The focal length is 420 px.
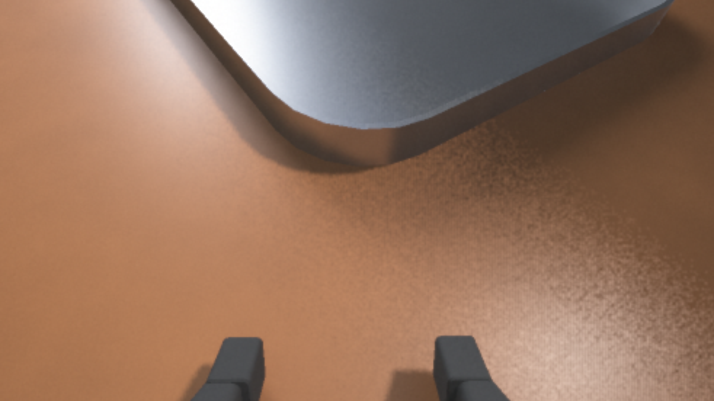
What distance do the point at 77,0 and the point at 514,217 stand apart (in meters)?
0.25

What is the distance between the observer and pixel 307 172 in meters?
0.17

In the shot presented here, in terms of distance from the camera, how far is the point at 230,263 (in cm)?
14.1

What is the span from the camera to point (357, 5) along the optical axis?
241 millimetres

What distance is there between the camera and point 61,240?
5.57 inches

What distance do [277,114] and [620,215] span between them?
0.14 m

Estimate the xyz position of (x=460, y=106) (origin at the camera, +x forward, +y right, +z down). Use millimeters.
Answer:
(168, 41, -38)

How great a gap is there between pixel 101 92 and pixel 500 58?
7.61 inches

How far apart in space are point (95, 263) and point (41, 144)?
65 mm

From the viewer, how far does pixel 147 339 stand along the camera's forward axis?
0.12 metres

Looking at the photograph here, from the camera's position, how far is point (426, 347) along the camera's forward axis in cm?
12.8

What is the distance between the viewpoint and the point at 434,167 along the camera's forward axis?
0.17 metres

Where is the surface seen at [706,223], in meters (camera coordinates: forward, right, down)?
(0.165, 0.136, 0.009)

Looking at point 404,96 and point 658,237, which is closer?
point 658,237

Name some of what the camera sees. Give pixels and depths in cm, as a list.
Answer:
- tray (399, 29): 22.8 cm

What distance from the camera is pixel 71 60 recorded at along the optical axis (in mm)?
199
